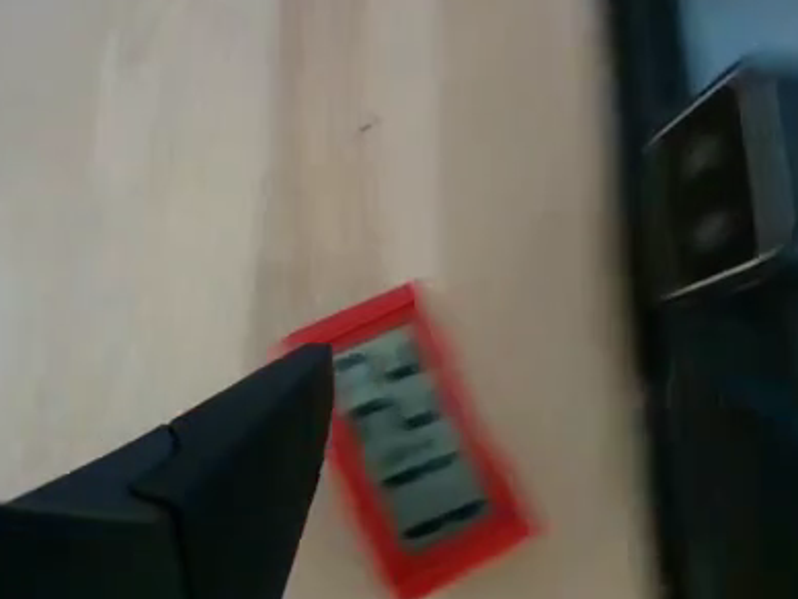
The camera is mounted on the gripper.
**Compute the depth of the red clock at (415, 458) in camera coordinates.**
14.5 cm from the camera.

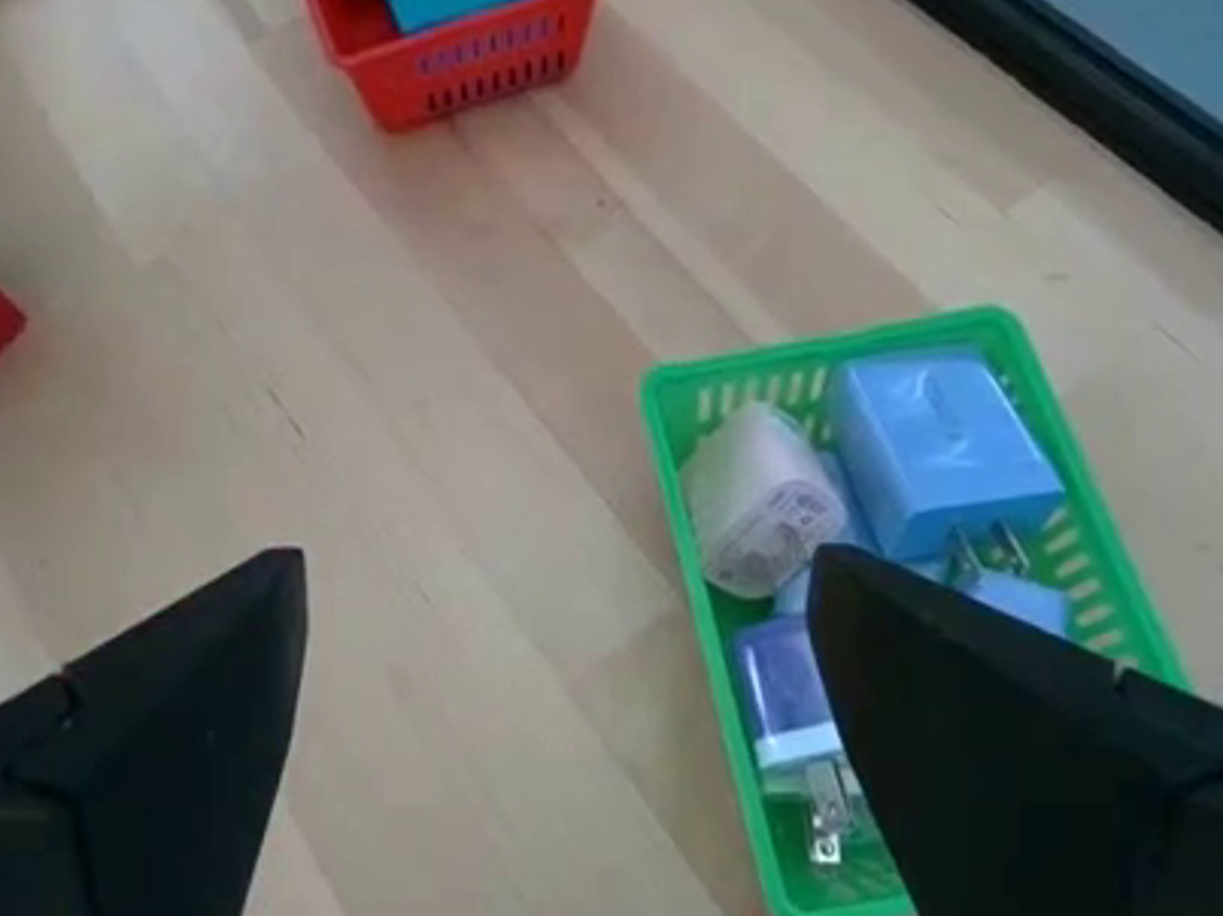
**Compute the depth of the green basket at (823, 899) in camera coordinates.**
23.3 cm from the camera.

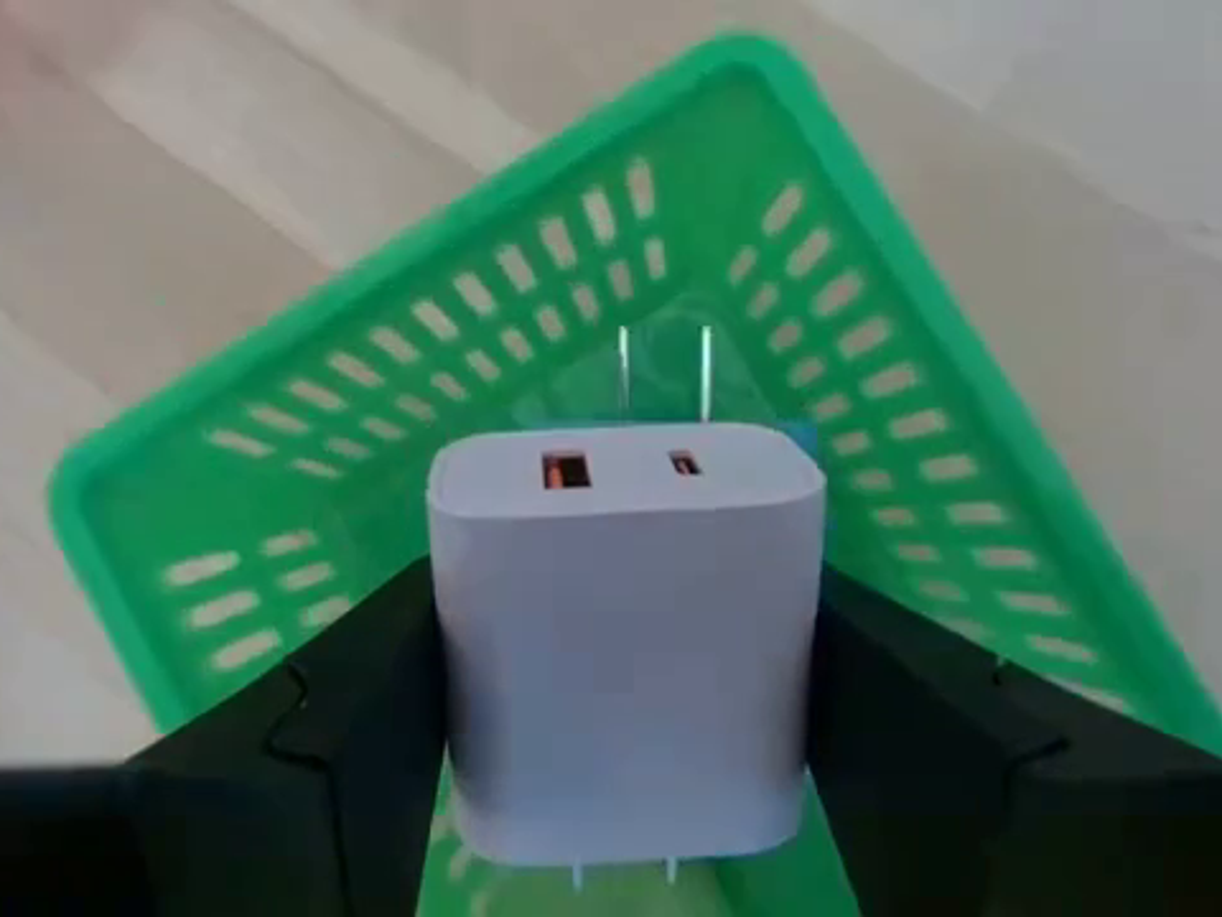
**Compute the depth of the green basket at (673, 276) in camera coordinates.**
14.2 cm from the camera.

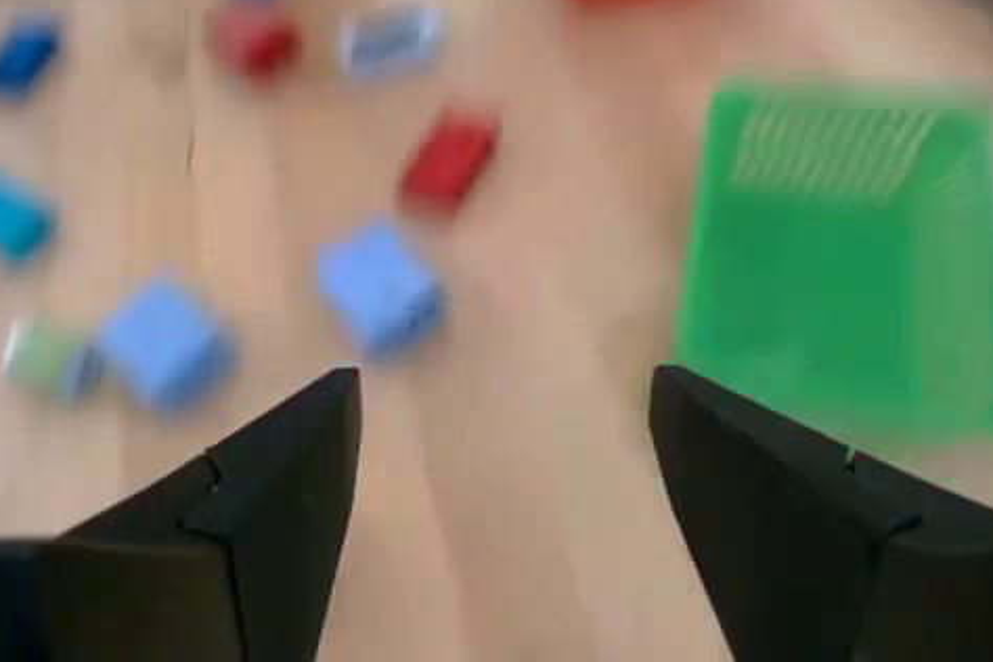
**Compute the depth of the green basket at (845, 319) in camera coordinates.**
28.7 cm from the camera.

